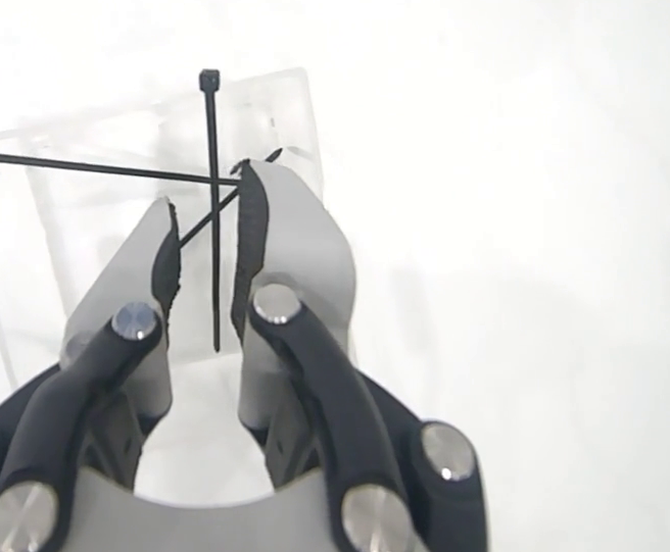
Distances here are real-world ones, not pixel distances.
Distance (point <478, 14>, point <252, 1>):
2.9 in
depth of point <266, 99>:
5.6 in
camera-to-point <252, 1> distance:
5.3 in
